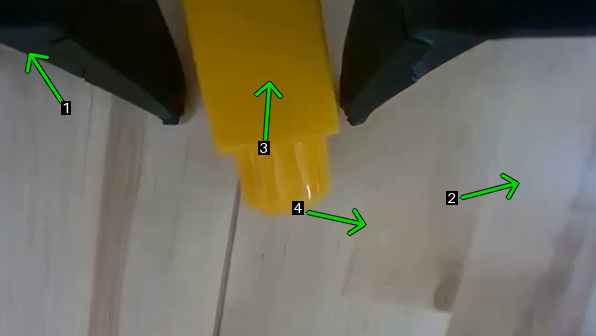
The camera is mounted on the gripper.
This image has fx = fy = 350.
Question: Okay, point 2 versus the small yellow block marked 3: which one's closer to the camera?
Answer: Closer: the small yellow block marked 3

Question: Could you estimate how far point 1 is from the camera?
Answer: It's 6.3 centimetres away.

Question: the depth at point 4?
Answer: It's roughly 12.1 centimetres from the lens.

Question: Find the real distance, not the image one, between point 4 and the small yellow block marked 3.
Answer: About 6.5 centimetres apart.

